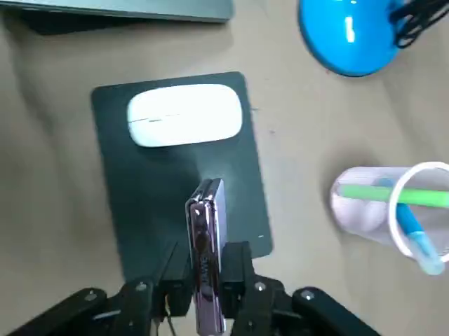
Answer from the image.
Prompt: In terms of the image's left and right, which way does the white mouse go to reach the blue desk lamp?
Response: Right.

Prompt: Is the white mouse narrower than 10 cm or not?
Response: Yes.

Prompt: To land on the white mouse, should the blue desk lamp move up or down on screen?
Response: Down.

